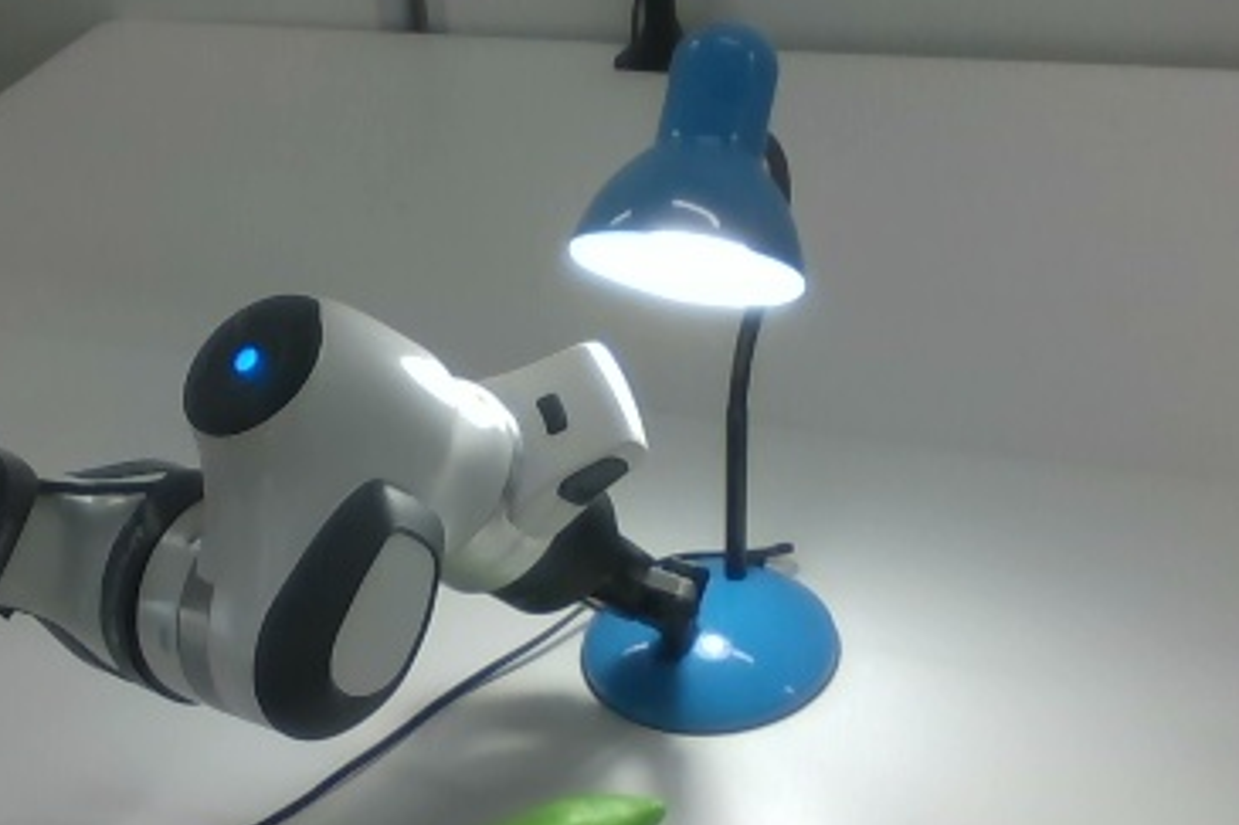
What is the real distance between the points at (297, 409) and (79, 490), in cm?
12.7
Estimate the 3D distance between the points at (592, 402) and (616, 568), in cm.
10.5
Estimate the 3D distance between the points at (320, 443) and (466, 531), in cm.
10.7
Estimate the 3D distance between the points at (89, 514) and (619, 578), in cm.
26.0
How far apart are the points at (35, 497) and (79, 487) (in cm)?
3.4
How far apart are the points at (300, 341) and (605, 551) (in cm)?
22.2
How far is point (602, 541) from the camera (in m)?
0.97
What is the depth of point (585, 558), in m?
0.96
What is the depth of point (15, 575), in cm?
85.6
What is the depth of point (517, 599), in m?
0.97
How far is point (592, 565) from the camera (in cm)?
96.9
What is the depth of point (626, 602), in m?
1.03
